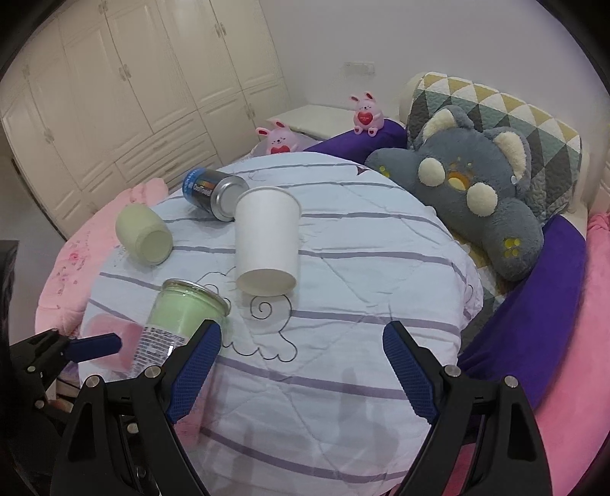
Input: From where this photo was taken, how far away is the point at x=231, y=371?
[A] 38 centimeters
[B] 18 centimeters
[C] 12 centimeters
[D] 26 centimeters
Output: B
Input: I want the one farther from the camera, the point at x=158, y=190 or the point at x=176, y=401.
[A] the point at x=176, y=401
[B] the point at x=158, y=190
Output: B
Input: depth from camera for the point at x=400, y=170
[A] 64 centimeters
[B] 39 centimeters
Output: A
